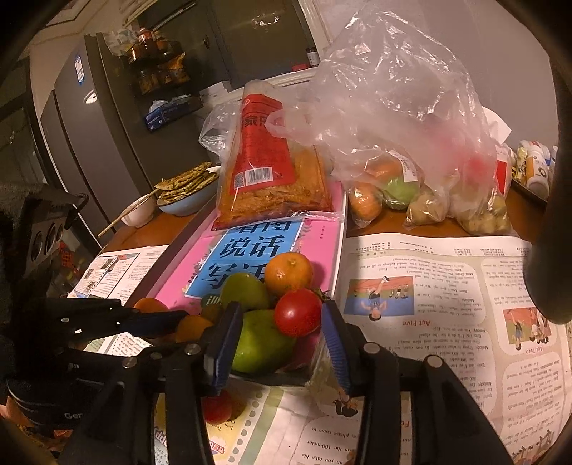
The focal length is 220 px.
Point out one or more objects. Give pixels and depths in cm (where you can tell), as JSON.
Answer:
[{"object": "tomato", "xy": [297, 316], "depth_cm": 12.4}, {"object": "clear plastic bag", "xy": [404, 142]}]

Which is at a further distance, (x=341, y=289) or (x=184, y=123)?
(x=184, y=123)

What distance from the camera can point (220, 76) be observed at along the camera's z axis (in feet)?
3.407

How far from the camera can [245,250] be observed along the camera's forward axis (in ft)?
0.879

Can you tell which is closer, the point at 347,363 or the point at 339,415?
the point at 347,363

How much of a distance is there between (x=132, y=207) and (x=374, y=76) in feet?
1.892

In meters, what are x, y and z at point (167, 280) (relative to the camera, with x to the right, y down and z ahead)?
(-0.159, 0.041, 0.266)

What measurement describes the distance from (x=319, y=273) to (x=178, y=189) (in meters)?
0.390

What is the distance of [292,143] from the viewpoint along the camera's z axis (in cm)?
29.5

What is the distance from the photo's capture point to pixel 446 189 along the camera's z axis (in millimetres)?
184

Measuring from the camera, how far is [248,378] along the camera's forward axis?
4.52 inches

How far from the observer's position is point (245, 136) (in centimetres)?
28.3

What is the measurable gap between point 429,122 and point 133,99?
1.190 meters

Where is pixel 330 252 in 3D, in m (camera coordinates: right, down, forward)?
(0.048, 0.002, 0.226)

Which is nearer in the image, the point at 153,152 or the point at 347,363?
the point at 347,363

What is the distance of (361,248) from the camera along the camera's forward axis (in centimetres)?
22.8

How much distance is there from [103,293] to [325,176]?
0.445 m

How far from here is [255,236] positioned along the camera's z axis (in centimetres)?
28.8
